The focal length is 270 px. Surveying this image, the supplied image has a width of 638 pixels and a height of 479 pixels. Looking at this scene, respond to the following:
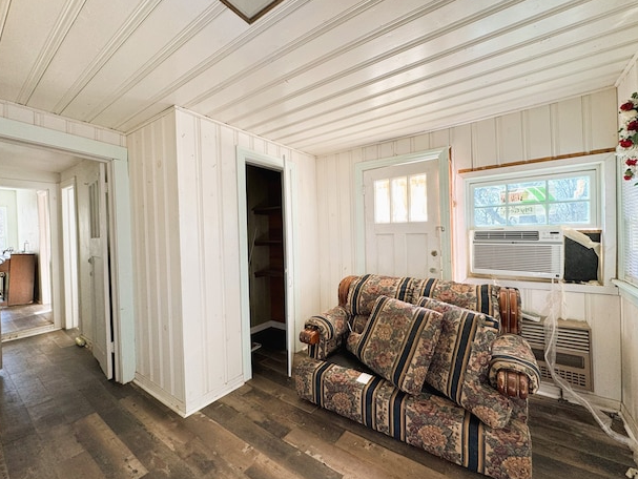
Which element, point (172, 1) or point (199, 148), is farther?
point (199, 148)

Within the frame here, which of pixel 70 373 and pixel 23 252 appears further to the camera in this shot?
pixel 23 252

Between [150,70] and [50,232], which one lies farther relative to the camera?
[50,232]

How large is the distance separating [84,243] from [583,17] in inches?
178

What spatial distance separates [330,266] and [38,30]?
290 centimetres

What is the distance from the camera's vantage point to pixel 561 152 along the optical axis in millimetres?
2172

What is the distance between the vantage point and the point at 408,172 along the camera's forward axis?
9.25ft

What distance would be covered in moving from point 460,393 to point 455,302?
2.32 feet

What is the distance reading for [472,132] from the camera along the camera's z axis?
2530mm

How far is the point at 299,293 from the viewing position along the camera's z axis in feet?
10.5

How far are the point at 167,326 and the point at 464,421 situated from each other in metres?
2.20

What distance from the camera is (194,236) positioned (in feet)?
7.26

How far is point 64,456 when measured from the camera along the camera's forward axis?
176cm

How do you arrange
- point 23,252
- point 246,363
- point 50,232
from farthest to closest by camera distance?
1. point 23,252
2. point 50,232
3. point 246,363

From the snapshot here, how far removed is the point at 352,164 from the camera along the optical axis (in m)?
3.24

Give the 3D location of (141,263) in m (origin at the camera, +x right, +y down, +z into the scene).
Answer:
(-1.58, 0.21, 2.47)

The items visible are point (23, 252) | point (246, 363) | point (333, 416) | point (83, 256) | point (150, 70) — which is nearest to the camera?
point (150, 70)

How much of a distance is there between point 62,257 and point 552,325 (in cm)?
588

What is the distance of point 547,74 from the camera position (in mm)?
1773

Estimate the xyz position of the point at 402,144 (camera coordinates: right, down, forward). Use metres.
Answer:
(0.89, -1.01, 2.91)

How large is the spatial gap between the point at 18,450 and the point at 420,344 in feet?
8.89

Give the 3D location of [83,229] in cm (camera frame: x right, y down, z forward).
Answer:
(-270, -11, 319)

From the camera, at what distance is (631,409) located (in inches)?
72.0
